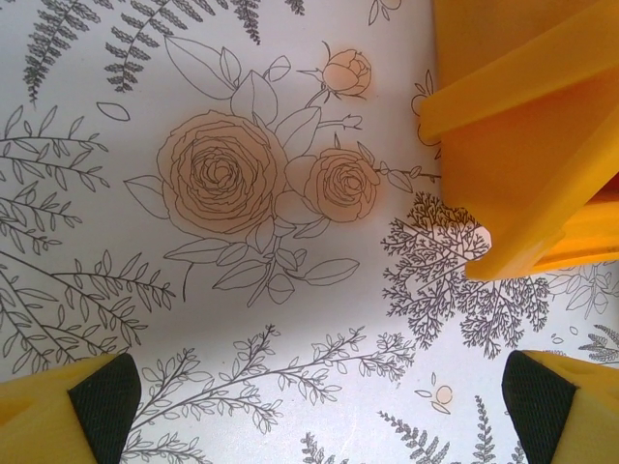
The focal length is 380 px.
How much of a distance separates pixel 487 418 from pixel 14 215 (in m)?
0.180

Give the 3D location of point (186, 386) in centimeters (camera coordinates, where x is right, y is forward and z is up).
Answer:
(-3.9, 11.6, -4.8)

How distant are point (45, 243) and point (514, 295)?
16.9cm

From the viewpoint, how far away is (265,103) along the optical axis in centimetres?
12.4

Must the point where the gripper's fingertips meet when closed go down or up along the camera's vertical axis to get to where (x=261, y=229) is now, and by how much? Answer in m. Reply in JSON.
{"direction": "up", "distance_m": 0.035}

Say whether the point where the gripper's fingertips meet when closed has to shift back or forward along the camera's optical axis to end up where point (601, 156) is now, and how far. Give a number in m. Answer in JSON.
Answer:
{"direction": "back", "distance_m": 0.018}

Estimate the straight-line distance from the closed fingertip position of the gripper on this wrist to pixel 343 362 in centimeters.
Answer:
4.1

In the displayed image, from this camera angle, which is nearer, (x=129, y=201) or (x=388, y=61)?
(x=129, y=201)

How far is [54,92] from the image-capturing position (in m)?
0.105

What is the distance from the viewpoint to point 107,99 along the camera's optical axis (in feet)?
0.359

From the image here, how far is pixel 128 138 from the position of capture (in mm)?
111

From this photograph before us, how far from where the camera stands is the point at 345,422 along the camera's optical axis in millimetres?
133

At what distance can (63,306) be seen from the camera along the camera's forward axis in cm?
10.6

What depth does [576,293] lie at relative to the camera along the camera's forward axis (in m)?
0.168

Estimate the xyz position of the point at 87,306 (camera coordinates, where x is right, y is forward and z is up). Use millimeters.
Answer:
(-65, 108, -21)

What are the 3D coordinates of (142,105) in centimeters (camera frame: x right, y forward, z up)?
(-5.1, 11.3, 3.8)

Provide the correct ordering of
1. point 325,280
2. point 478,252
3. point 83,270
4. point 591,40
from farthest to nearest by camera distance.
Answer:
1. point 478,252
2. point 325,280
3. point 83,270
4. point 591,40

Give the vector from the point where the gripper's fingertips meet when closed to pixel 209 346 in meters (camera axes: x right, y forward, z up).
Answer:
(-0.034, 0.025, -0.002)

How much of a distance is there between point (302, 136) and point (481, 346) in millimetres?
109

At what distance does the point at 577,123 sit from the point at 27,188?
0.459 ft

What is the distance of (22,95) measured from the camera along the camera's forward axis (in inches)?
4.05

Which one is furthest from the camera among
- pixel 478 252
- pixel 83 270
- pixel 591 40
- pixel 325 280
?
pixel 478 252

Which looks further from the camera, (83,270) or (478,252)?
(478,252)

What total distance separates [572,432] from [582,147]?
57mm

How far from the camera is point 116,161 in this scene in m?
0.110

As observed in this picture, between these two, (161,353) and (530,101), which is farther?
(161,353)

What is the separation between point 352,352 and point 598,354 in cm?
12.5
